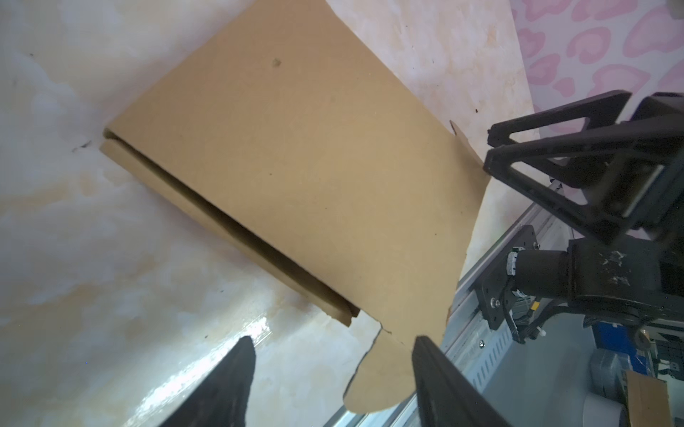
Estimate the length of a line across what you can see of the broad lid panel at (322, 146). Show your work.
Actual span ≈ 20.0 cm
Opposite edges: (196, 50), (465, 255)
Span in pixels = √((465 − 196)² + (255 − 50)²) = 338 px
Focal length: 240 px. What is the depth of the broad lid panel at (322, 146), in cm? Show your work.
Depth = focal length × actual span ÷ span in pixels = 240 × 20.0 ÷ 338 = 14.2 cm
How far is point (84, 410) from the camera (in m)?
0.124
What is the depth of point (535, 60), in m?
0.513
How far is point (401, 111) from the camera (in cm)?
17.2
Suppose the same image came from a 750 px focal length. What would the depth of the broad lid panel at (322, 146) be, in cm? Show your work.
Depth = focal length × actual span ÷ span in pixels = 750 × 20.0 ÷ 338 = 44.4 cm
